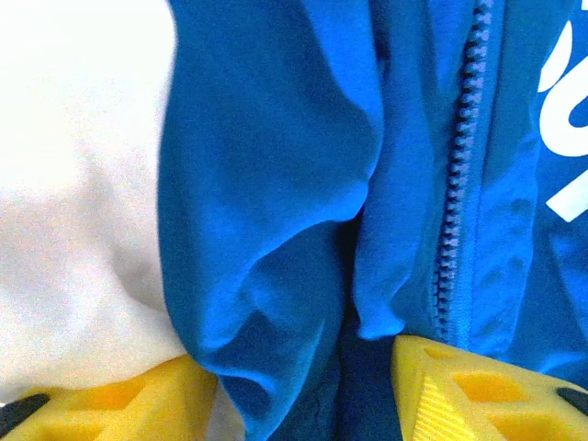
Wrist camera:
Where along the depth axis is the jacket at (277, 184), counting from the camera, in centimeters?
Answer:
6.7 cm
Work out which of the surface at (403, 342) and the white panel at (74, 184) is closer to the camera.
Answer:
the white panel at (74, 184)
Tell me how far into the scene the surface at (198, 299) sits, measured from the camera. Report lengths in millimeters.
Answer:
64 mm
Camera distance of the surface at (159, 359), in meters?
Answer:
0.069 m
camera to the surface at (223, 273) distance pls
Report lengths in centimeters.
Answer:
6.4 cm
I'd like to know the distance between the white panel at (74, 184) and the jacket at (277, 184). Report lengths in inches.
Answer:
1.3 in
